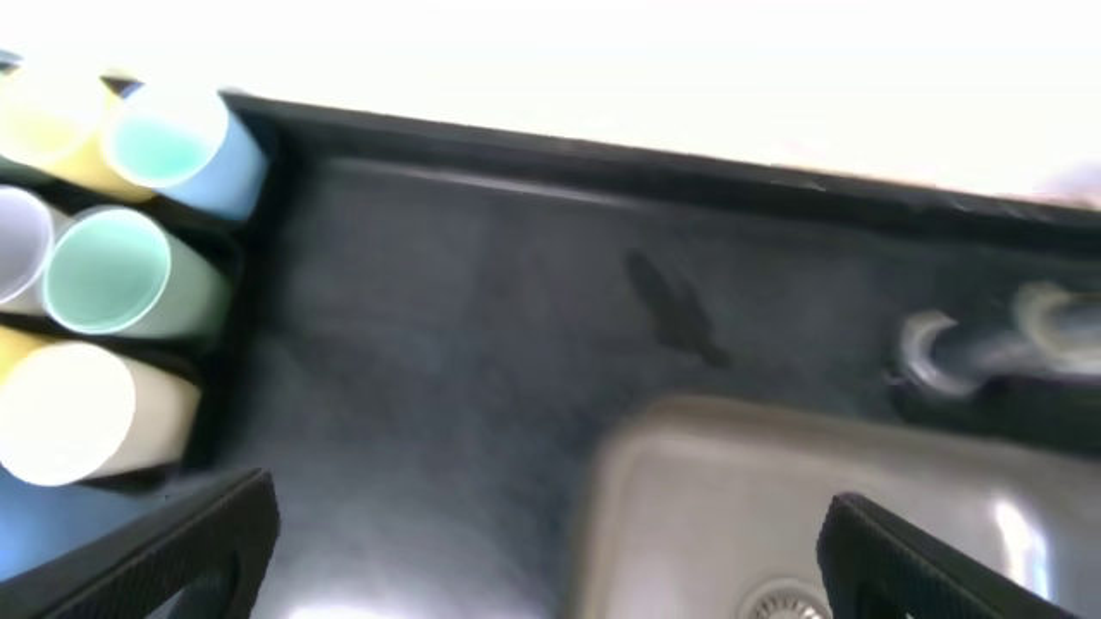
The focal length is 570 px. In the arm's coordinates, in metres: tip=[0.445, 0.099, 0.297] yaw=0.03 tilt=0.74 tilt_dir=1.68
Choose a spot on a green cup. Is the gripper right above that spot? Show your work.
Green cup: at (131, 286)
Spot straight below the gripper: (578, 469)
Offset right in the picture ~ -0.272 m
Offset up in the picture ~ 0.101 m
Picture right, in the arm's axes = (cos(yaw), sin(yaw)) = (cos(0.03), sin(0.03)) = (1.000, 0.030)
Picture up, in the arm's axes = (-sin(yaw), cos(yaw)) = (-0.030, 1.000)
Move = offset right * picture right + offset up * picture up = -0.272 * (1.000, 0.030) + 0.101 * (-0.030, 1.000) = (-0.275, 0.093) m
New position = tip + move = (0.445, 0.099) + (-0.275, 0.093) = (0.170, 0.192) m
Distance to move = sqrt((-0.275)**2 + 0.093**2) = 0.290 m
Lined up (within 0.02 m)? 0.290 >= 0.02, so no
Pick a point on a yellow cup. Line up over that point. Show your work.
Yellow cup: at (59, 104)
Spot straight below the gripper: (578, 469)
Offset right in the picture ~ -0.338 m
Offset up in the picture ~ 0.220 m
Picture right, in the arm's axes = (cos(yaw), sin(yaw)) = (cos(0.03), sin(0.03)) = (1.000, 0.030)
Picture up, in the arm's axes = (-sin(yaw), cos(yaw)) = (-0.030, 1.000)
Move = offset right * picture right + offset up * picture up = -0.338 * (1.000, 0.030) + 0.220 * (-0.030, 1.000) = (-0.345, 0.210) m
New position = tip + move = (0.445, 0.099) + (-0.345, 0.210) = (0.100, 0.309) m
Distance to move = sqrt((-0.345)**2 + 0.210**2) = 0.404 m
Lined up before moving (within 0.02 m)? 0.404 >= 0.02, so no
